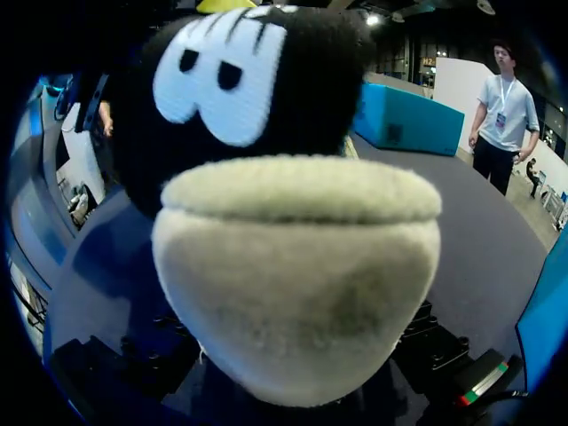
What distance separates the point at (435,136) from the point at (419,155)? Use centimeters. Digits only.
8.9
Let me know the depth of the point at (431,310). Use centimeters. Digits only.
10.7
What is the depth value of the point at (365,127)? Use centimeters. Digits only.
39.3
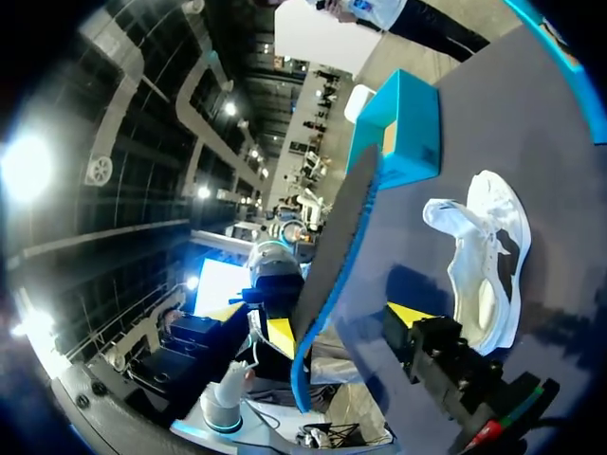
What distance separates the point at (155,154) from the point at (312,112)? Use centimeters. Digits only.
551.7
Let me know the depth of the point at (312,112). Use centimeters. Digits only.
646.4
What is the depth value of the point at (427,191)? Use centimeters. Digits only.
45.4
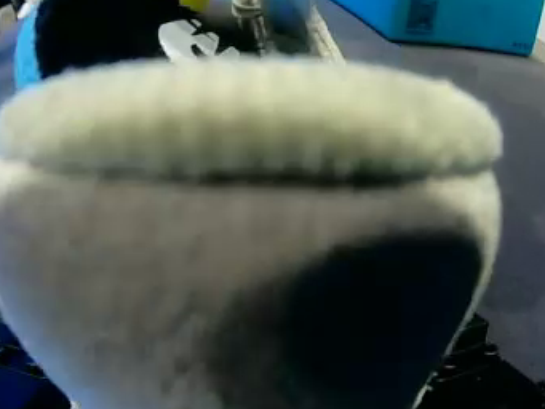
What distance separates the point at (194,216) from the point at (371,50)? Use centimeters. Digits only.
35.9
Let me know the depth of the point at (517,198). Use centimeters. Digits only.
18.1
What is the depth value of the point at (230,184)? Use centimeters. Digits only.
3.8
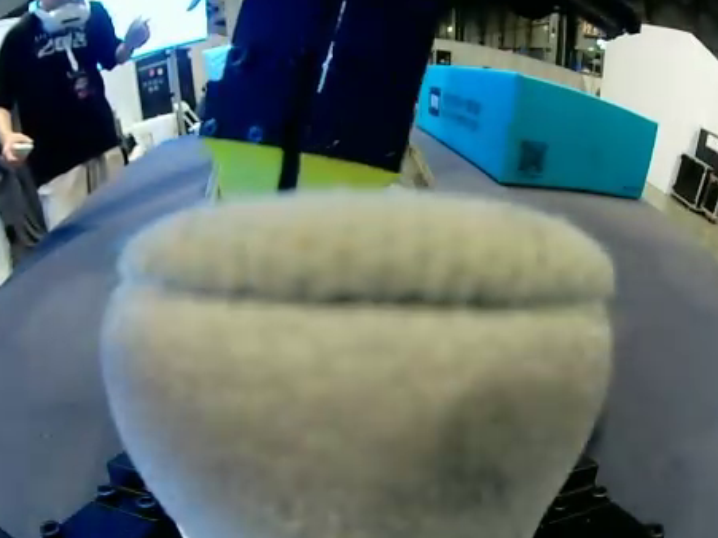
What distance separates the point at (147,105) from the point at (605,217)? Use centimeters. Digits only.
533.0
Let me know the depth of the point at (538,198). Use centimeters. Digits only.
35.3
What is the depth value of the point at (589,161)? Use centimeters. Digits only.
36.4
